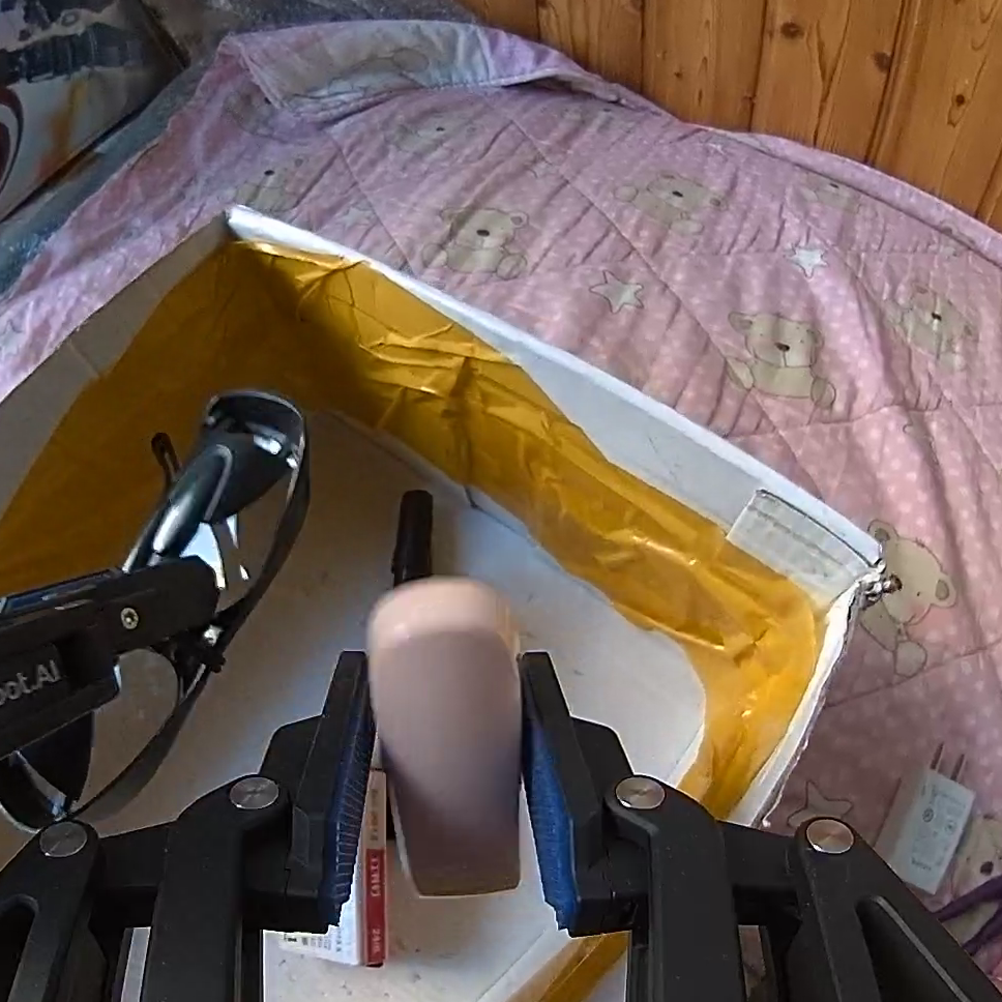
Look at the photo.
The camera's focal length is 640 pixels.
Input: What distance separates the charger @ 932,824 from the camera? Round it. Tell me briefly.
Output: Estimated at 0.16 meters.
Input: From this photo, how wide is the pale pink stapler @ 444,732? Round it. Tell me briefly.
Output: Maybe 0.02 meters.
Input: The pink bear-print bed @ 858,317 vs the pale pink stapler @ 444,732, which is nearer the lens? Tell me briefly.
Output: The pale pink stapler sits closer.
